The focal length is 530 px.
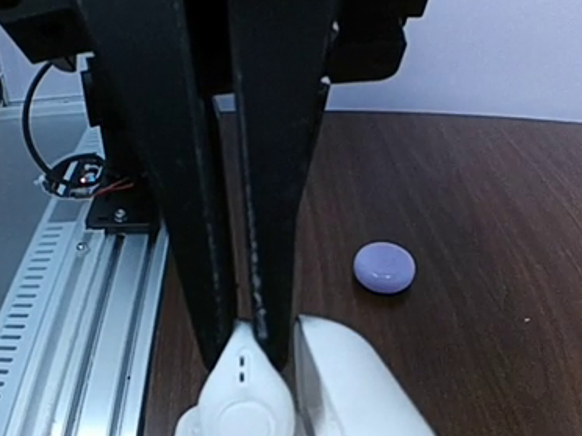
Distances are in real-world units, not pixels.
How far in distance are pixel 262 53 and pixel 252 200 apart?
0.075ft

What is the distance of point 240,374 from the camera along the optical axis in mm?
78

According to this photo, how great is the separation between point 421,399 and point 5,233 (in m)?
0.387

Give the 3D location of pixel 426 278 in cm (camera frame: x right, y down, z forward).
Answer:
(11.2, 4.9, 42.7)

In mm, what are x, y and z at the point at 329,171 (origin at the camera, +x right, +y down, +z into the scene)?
(40, -49, 554)

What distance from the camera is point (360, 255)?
41.9 cm

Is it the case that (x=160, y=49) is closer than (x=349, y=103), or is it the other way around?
(x=160, y=49)

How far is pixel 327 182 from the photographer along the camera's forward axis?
21.13 inches

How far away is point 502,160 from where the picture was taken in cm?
59.5

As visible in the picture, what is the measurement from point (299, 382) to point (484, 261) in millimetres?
396

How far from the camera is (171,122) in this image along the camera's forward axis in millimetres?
80

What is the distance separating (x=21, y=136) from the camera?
60.1cm

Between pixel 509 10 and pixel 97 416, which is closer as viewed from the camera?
pixel 97 416

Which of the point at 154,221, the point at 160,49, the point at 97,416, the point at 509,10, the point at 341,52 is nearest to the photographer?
the point at 160,49

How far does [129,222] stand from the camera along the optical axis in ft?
1.478

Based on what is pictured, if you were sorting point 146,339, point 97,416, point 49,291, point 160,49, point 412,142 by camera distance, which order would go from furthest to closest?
point 412,142 → point 49,291 → point 146,339 → point 97,416 → point 160,49

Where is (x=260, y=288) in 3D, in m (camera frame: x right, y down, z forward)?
(-0.005, 0.011, 0.084)

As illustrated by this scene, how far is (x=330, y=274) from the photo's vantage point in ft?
1.397

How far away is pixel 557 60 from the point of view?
2.326 ft

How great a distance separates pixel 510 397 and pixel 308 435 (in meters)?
0.306

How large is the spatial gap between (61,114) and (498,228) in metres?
0.545

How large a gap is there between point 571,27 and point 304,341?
783 millimetres

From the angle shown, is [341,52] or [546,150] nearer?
[341,52]
